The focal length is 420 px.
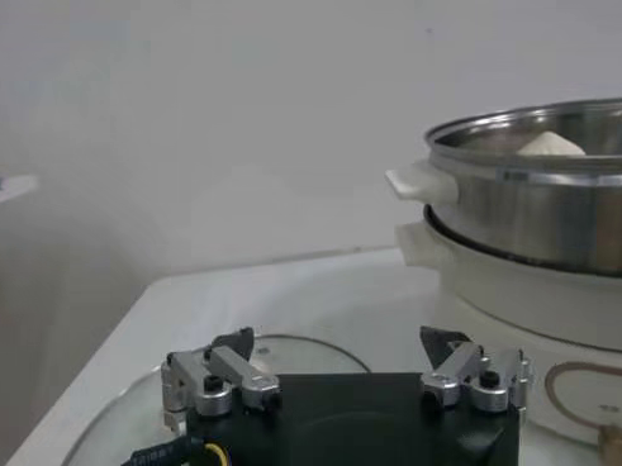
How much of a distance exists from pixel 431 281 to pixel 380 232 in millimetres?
154

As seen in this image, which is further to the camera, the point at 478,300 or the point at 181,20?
the point at 181,20

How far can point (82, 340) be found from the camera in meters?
0.767

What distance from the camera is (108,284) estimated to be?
728mm

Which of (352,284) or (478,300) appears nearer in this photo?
(478,300)

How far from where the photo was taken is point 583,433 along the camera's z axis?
0.281 metres

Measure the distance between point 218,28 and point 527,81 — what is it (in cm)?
45.8

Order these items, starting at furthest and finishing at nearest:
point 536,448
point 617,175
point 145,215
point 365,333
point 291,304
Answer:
point 145,215
point 291,304
point 365,333
point 536,448
point 617,175

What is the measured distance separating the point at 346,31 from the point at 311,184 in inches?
8.95

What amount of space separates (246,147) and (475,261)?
44.1 cm

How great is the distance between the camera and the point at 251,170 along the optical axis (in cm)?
66.3

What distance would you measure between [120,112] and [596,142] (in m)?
0.626

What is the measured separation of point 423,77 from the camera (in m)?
0.617

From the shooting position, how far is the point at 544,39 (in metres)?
0.600

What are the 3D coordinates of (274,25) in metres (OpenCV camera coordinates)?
(-0.052, -0.293, 0.594)

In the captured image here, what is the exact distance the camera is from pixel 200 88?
0.622 m

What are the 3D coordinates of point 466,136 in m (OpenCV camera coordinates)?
(0.161, -0.100, 0.431)

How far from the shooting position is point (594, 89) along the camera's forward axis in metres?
0.622

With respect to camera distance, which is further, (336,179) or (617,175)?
(336,179)

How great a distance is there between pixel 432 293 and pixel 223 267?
1.168ft

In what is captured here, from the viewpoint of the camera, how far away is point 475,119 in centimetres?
44.2

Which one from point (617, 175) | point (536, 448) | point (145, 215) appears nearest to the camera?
point (617, 175)

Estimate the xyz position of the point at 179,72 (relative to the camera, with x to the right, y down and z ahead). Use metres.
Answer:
(-0.193, -0.234, 0.615)
